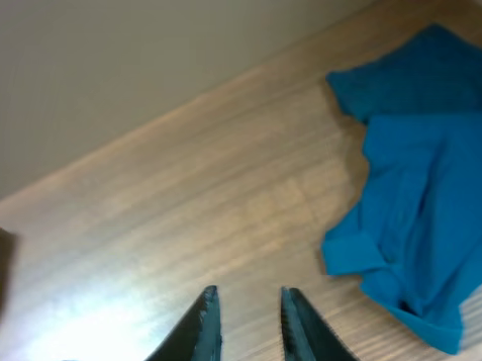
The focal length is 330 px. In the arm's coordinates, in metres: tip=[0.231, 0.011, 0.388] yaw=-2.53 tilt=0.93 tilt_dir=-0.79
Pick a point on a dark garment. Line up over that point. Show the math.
Dark garment: at (466, 213)
Going straight down, the gripper lands at: (323, 341)
Gap right in the picture ≈ 0.191 m
Gap up in the picture ≈ 0.141 m
Picture right, in the arm's axes = (cos(yaw), sin(yaw)) = (cos(-2.53), sin(-2.53)) = (-0.819, -0.574)
Picture up, in the arm's axes = (-sin(yaw), cos(yaw)) = (0.574, -0.819)
Move = gap right * picture right + gap up * picture up = 0.191 * (-0.819, -0.574) + 0.141 * (0.574, -0.819) = (-0.075, -0.225) m
New position = tip + move = (0.231, 0.011) + (-0.075, -0.225) = (0.156, -0.214) m
Length of the move = sqrt((-0.075)^2 + (-0.225)^2) = 0.237 m
Lined up already (within 0.02 m)? 0.237 >= 0.02, so no
